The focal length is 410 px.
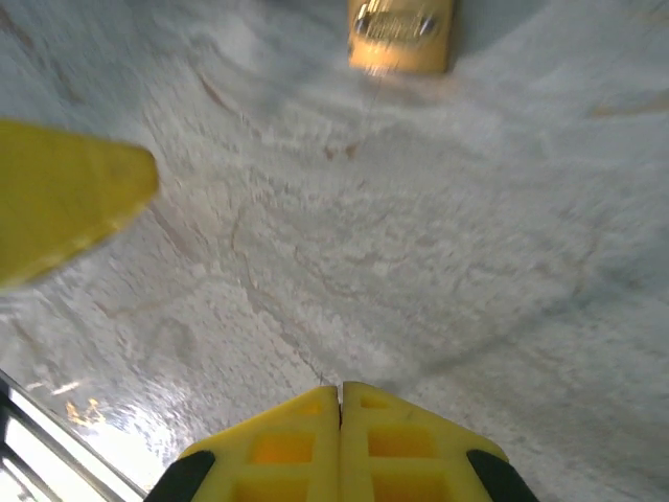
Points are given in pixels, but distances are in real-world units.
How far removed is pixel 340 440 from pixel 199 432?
0.126 metres

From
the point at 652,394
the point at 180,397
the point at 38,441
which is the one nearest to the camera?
the point at 652,394

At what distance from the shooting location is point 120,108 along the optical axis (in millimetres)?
181

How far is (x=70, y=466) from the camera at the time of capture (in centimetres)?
21.6

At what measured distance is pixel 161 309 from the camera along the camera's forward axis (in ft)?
0.576

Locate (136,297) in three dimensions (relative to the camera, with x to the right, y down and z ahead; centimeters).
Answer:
(-9.0, 2.1, 18.3)

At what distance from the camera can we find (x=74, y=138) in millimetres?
126

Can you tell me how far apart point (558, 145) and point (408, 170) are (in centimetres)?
4.0

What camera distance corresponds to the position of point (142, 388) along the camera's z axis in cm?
18.5

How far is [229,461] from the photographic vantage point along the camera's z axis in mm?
61

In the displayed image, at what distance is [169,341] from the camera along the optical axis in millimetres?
174

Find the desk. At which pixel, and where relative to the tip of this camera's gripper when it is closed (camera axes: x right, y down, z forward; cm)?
[440,273], offset (2.9, -2.9, 2.5)

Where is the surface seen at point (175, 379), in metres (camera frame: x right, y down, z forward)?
(-0.069, 0.055, 0.174)

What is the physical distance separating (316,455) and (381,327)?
0.223 ft

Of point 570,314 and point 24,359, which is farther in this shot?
point 24,359

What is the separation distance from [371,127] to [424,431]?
89 millimetres

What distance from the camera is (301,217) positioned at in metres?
0.140

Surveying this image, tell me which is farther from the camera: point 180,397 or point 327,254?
point 180,397
